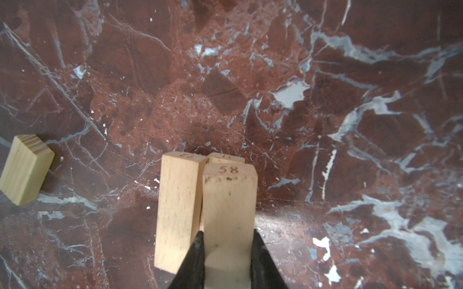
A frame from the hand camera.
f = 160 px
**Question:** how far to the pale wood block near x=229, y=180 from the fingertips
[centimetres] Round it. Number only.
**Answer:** 4

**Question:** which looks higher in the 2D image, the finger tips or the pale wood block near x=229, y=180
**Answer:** the pale wood block near x=229, y=180

